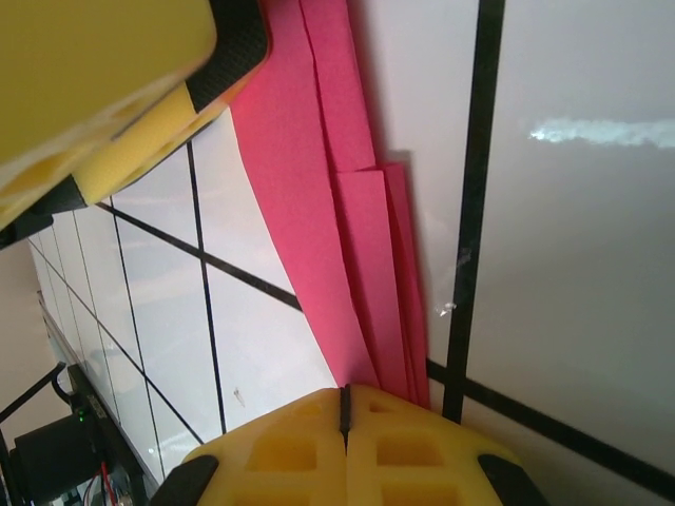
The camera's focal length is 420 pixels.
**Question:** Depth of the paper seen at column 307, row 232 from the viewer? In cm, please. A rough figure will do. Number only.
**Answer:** 9

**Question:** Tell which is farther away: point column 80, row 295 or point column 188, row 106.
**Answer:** point column 80, row 295

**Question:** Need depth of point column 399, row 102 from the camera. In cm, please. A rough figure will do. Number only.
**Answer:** 7

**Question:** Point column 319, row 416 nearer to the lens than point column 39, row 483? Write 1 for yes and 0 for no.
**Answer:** 1

